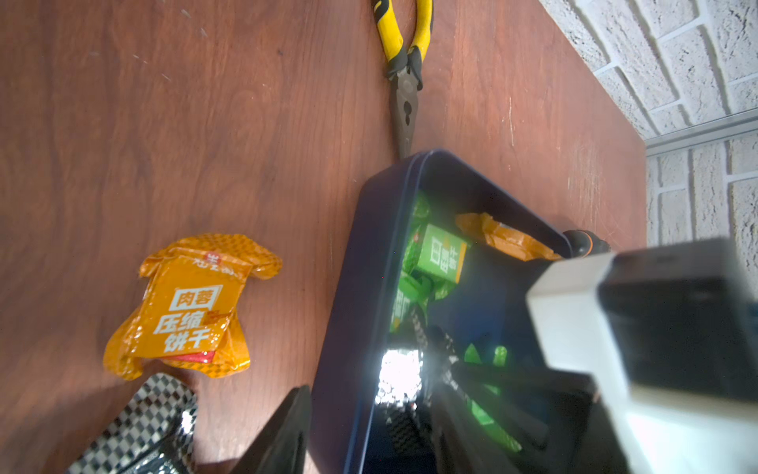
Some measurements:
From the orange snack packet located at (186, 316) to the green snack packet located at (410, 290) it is 0.143 meters.
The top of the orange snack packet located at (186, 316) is 0.029 meters above the table.
